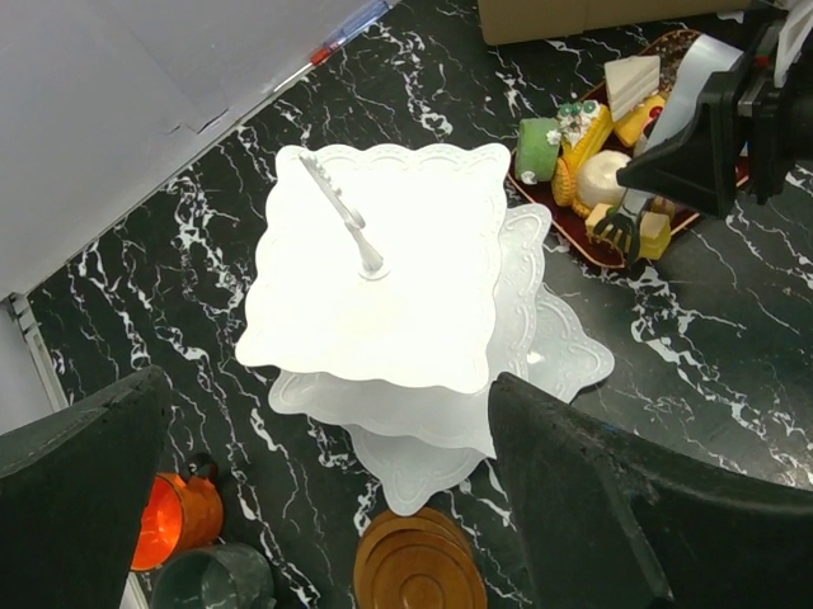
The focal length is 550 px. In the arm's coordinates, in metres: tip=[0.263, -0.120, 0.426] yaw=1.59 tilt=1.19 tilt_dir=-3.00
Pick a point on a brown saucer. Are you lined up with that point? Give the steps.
Brown saucer: pixel (422, 574)
Going straight down, the gripper lands at: (437, 439)
Offset right in the picture ≈ -0.032 m
Offset up in the picture ≈ -0.107 m
Picture right, in the arm's axes = (cos(yaw), sin(yaw)) = (cos(1.59), sin(1.59)) = (-0.019, 1.000)
Picture up, in the arm's axes = (-sin(yaw), cos(yaw)) = (-1.000, -0.019)
Move = offset right × picture right + offset up × picture up = -0.032 × (-0.019, 1.000) + (-0.107) × (-1.000, -0.019) = (0.108, -0.030) m
Target = tip + move = (0.263, -0.120) + (0.108, -0.030) = (0.371, -0.150) m
Length of the move = √(0.108² + (-0.030)²) = 0.112 m
Lined up (within 0.02 m)? 0.112 ≥ 0.02, so no
